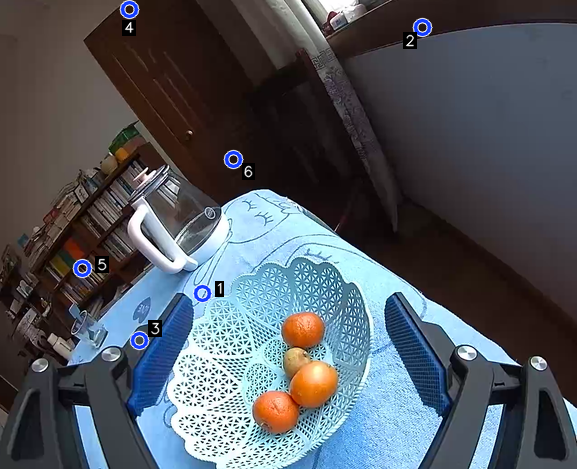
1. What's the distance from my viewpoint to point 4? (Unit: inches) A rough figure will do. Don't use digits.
Forty-seven inches.
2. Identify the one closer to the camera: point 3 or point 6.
Point 3.
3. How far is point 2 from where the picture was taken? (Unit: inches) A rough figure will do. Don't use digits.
Seventeen inches.
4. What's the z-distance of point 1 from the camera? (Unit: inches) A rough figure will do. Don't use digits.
Seventeen inches.
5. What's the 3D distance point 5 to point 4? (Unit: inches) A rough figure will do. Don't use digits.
Seventy-nine inches.
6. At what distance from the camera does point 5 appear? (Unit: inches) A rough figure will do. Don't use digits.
Seventy-one inches.
